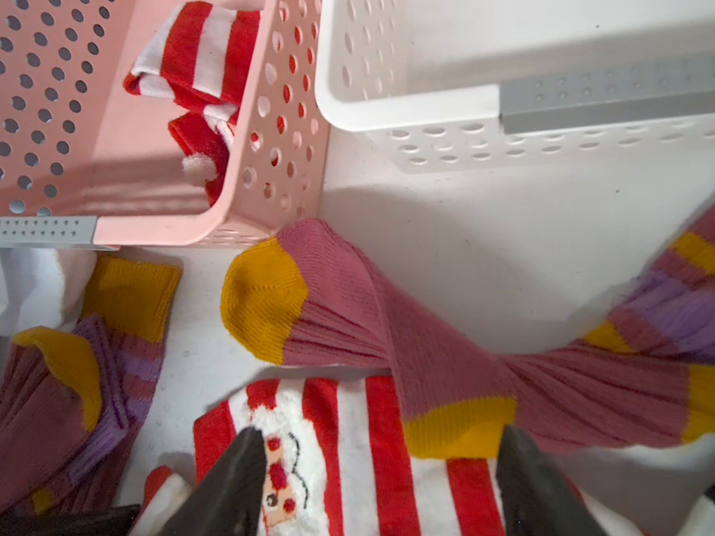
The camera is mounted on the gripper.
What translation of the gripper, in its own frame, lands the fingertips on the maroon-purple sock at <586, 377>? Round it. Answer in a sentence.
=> Move the gripper 8 cm right, 3 cm down and 5 cm forward.
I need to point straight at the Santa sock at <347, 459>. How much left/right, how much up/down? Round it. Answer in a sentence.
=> Move 1 cm left and 8 cm down.
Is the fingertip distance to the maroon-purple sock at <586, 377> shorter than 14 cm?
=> yep
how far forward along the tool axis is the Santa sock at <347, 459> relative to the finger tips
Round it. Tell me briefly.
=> Something like 5 cm.
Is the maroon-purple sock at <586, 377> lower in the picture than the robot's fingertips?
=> Nope.
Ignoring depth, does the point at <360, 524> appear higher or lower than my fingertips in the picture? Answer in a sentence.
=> In the picture, the point at <360, 524> appears lower than the fingertips.
